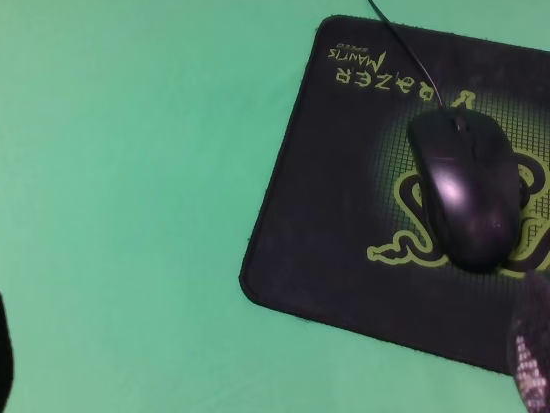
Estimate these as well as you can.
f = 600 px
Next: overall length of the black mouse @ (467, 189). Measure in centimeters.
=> About 10.9 centimeters.
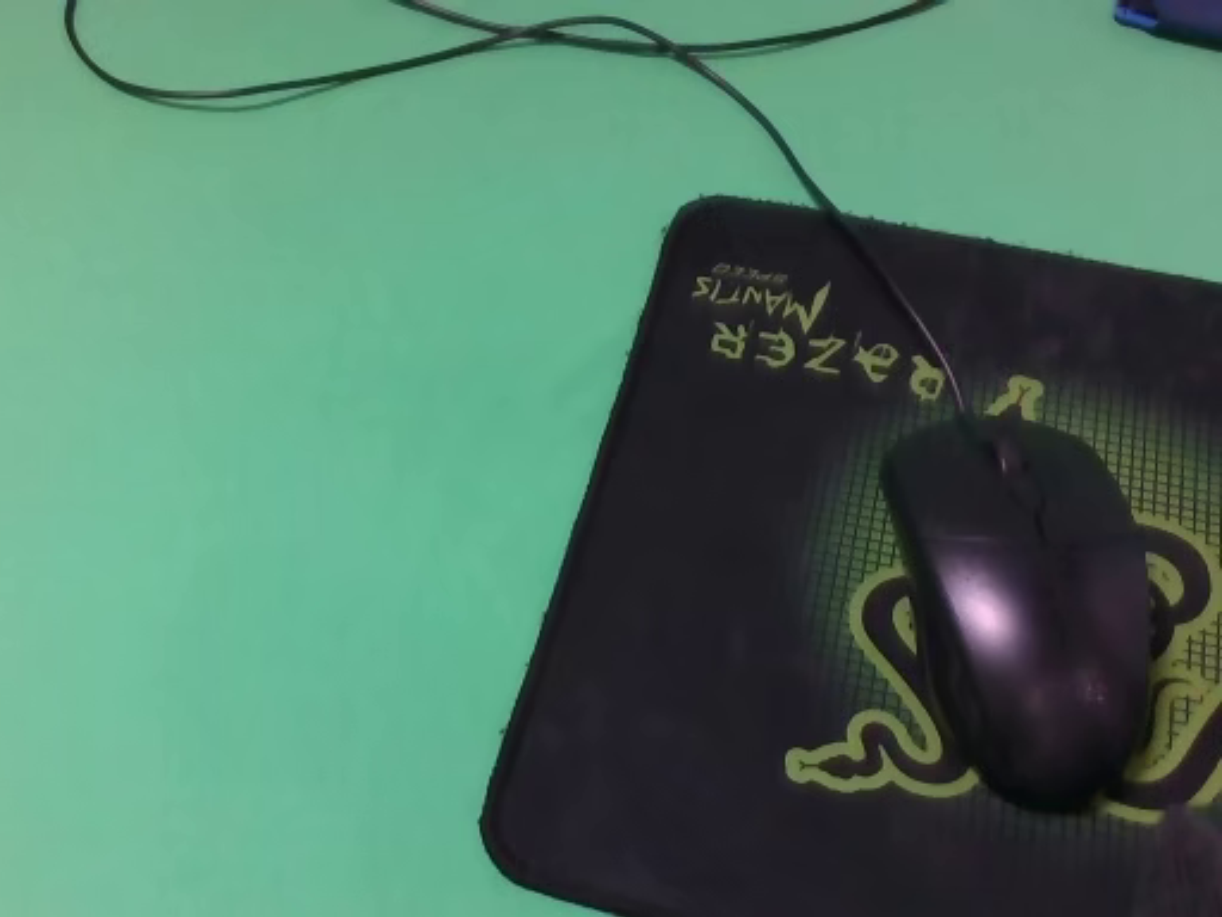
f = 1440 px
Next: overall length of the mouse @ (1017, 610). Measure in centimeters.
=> About 11.0 centimeters.
